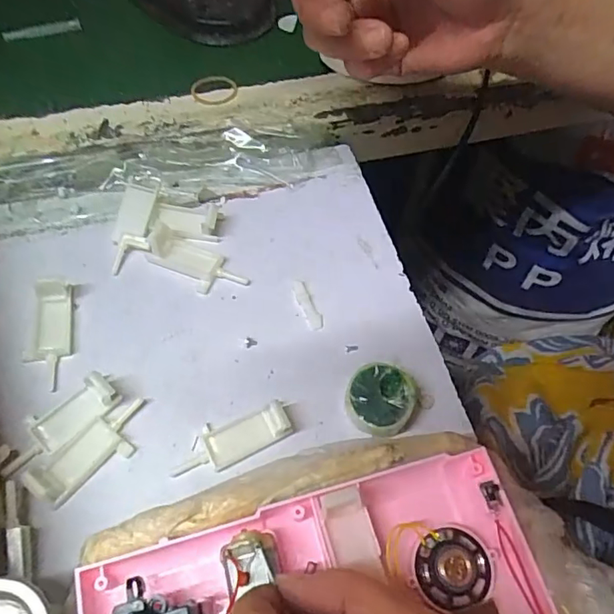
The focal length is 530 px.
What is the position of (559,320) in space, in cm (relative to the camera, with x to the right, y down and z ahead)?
(34.0, 1.8, 71.5)

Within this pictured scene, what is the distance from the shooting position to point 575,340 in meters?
0.390

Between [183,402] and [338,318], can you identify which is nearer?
[183,402]

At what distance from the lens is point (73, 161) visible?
1.055 ft

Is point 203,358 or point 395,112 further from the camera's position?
point 395,112

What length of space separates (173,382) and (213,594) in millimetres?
105

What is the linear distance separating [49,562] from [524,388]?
0.979 feet

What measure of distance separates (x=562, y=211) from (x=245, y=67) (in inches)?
13.80

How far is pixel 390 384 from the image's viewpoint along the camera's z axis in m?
0.259

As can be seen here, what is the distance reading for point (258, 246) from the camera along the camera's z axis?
0.315 meters

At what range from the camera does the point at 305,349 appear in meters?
0.283

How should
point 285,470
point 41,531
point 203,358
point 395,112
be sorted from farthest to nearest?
1. point 395,112
2. point 203,358
3. point 41,531
4. point 285,470

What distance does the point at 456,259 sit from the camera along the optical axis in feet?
2.359

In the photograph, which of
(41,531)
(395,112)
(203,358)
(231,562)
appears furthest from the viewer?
(395,112)

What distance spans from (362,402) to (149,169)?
0.196 meters

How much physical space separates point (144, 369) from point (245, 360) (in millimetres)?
52

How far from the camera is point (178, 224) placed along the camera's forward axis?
0.315 m

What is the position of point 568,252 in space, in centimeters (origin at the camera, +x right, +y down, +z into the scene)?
(28.8, -6.0, 58.5)

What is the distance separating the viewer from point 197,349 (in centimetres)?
28.2

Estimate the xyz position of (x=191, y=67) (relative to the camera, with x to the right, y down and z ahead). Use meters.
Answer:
(-0.089, -0.185, 0.408)

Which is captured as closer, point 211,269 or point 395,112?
point 211,269

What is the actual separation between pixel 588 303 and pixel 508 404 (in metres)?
0.408

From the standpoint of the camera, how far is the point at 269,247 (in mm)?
314
